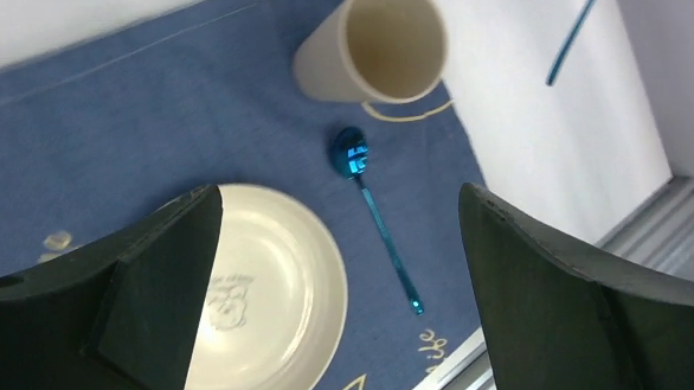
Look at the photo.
Is 6 inches more than the distance from the fingertips to the plate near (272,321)? (Y/N)
=> N.
Where along the depth axis is the spoon, counting from the camera? No need to be exact.
=> 16 inches.
gripper to the cup: go left or go right?
=> Right.
Does the cloth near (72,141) appear on the left or right relative to the tool tip?
=> Left.
